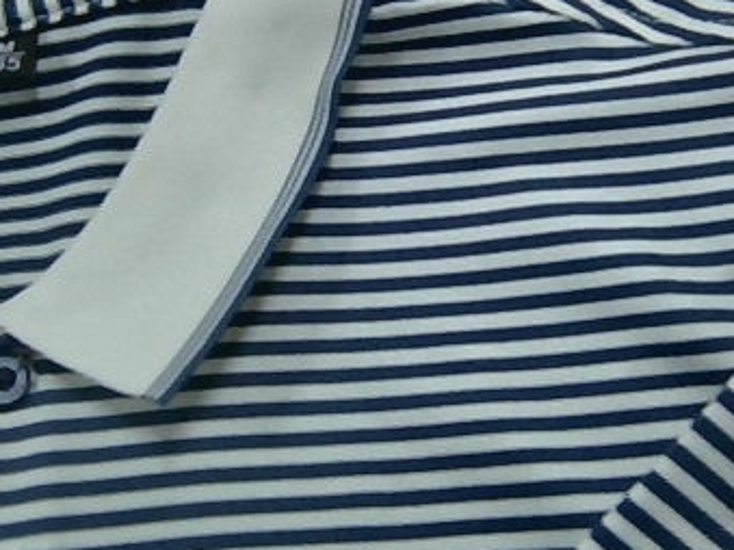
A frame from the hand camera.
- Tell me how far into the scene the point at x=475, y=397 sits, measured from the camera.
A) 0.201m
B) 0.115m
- A
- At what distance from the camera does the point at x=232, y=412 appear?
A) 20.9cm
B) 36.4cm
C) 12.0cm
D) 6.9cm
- A
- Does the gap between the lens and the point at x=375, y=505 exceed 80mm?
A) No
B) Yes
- B
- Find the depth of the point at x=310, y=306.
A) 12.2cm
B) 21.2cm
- B
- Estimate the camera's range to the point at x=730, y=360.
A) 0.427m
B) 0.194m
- B
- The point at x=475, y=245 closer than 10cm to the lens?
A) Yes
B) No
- B
